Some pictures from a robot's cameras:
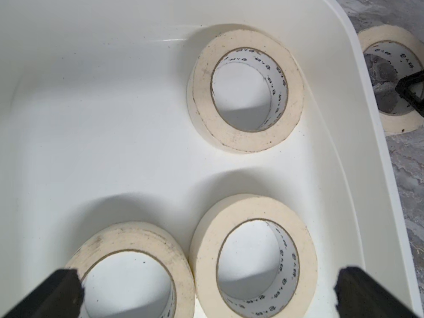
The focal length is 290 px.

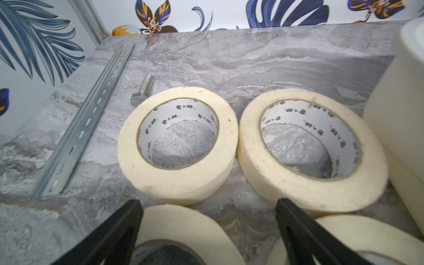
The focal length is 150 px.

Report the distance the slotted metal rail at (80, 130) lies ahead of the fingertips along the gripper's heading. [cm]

10.8

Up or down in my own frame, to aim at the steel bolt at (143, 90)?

up

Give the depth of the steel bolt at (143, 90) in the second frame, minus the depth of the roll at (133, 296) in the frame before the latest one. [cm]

-4.4

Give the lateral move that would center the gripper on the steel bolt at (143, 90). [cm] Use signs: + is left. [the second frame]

9.7

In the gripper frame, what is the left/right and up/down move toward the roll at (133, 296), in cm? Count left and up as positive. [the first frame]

[7.0, -16.5]

